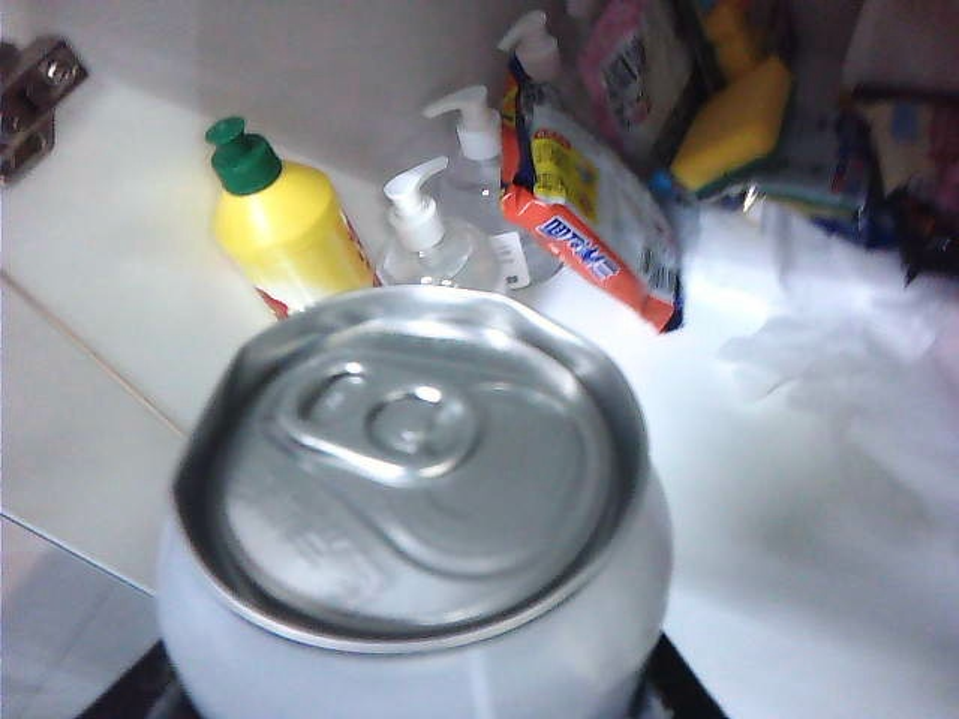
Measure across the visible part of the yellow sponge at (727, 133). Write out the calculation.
Actual size ≈ 10.2 cm
Edge pixels: (673, 172), (789, 91)
Size in the image = √((789 − 673)² + (172 − 91)²) = 141 px
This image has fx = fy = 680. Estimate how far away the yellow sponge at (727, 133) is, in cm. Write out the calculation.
Distance from the camera = focal length × actual size ÷ size in the image = 680 × 10.2 ÷ 141 = 49.2 cm
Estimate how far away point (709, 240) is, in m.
0.509
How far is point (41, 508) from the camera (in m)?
0.295
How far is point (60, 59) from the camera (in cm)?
25.8
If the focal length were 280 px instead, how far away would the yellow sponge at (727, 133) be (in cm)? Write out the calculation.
Distance from the camera = focal length × actual size ÷ size in the image = 280 × 10.2 ÷ 141 = 20.3 cm
